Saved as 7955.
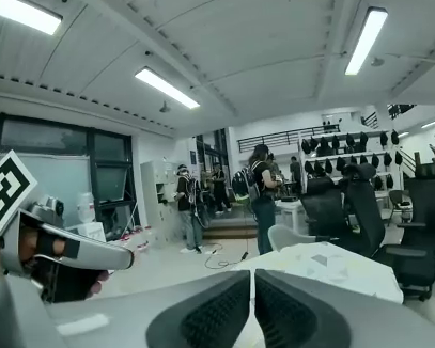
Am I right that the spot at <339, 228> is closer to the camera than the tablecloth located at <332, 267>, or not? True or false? false
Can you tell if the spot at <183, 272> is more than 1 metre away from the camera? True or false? true
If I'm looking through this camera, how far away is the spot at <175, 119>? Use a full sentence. Relative to the camera, the spot at <175, 119> sits at a depth of 4.02 metres.
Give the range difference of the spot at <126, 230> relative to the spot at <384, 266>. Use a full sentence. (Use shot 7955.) The additional distance from the camera to the spot at <126, 230>, beyond the spot at <384, 266>, is 2.83 metres.
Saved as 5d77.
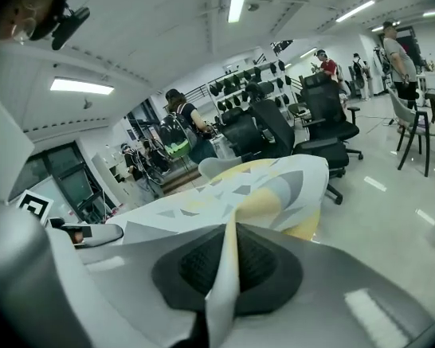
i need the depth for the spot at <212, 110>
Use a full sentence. In camera coordinates, the spot at <212, 110> has a depth of 7.96 metres.
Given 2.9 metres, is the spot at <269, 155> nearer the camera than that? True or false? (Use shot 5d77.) true
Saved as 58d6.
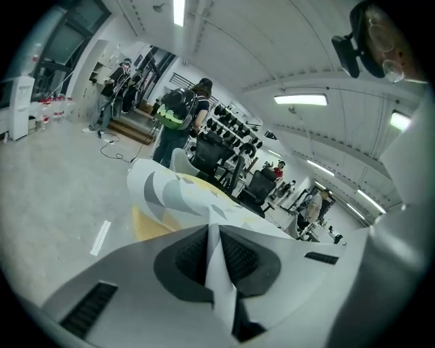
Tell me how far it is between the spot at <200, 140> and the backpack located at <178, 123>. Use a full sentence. The 3D distance between the spot at <200, 140> and the backpack located at <178, 123> comes to 0.74 metres.
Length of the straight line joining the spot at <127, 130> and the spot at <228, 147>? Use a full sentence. The spot at <127, 130> and the spot at <228, 147> are 2.75 metres apart.
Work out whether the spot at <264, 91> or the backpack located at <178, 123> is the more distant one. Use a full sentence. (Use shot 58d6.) Looking at the spot at <264, 91> and the backpack located at <178, 123>, the one further back is the spot at <264, 91>.
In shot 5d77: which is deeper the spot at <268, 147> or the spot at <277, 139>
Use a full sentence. Of the spot at <268, 147> and the spot at <277, 139>, the more distant from the viewpoint is the spot at <268, 147>.
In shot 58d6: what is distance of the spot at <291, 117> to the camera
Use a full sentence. The z-distance from the camera to the spot at <291, 117> is 2.45 metres.
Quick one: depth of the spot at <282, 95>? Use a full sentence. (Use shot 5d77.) The depth of the spot at <282, 95> is 2.32 metres.
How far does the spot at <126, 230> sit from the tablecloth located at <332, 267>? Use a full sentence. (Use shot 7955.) The real-world distance between the tablecloth located at <332, 267> and the spot at <126, 230> is approximately 3.70 metres.
